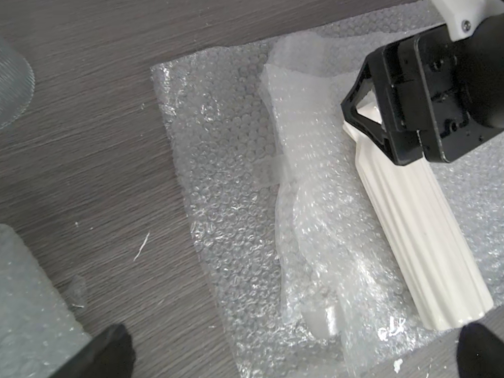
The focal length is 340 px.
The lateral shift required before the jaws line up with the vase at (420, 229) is 109 millimetres to the right.
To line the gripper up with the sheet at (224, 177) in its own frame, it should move 61 millimetres to the left and 76 millimetres down.
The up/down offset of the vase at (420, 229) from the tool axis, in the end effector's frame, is 93 millimetres down.
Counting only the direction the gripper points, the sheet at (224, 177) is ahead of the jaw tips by 215 millimetres.
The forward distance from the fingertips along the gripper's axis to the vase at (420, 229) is 163 millimetres.
